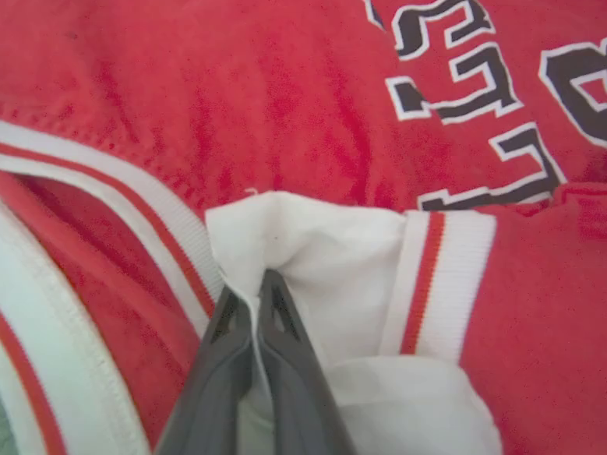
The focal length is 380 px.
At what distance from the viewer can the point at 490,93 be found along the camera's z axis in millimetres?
138

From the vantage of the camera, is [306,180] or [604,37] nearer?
[306,180]

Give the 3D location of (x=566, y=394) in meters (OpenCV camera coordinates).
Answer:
(0.065, 0.042, 0.100)

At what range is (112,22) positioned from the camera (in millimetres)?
127

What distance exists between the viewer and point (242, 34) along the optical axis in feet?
0.455

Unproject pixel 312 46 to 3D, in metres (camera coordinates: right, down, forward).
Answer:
(0.003, -0.065, 0.139)

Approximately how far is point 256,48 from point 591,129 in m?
0.121

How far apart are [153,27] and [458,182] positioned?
0.115 m

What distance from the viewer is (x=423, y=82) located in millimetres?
137

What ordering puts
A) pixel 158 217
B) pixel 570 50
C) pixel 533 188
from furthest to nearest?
pixel 570 50 → pixel 533 188 → pixel 158 217

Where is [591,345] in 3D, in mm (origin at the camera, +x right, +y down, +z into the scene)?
(73, 30, 103)

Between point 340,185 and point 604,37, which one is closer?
point 340,185

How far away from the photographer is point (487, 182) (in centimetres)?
12.9

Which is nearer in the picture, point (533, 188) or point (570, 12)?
point (533, 188)

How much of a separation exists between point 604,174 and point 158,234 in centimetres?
14.5

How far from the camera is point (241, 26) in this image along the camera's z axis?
14.0cm

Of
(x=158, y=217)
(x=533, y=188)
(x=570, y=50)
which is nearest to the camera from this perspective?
(x=158, y=217)

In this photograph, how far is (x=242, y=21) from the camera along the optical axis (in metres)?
0.141

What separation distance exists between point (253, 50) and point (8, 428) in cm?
13.0

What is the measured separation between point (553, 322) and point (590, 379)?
1.7 centimetres

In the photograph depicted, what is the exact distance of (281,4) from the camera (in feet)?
0.487

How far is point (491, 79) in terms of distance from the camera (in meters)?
0.141

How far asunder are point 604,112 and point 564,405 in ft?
0.350
